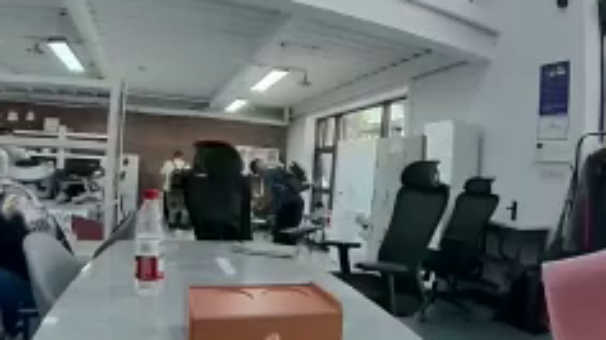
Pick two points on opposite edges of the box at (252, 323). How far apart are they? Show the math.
Physical size ~ 23.6 cm
Opposite edges: (187, 323), (341, 323)
Size in the image = 341 - 187 = 154 px
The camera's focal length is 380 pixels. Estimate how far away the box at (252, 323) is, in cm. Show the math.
Distance from the camera = focal length * physical size / size in the image = 380 * 23.6 / 154 = 58.2 cm
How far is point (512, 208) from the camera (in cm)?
322.3
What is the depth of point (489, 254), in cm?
317.5
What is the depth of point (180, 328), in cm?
63.9
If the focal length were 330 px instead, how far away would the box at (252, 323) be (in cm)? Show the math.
Distance from the camera = focal length * physical size / size in the image = 330 * 23.6 / 154 = 50.6 cm
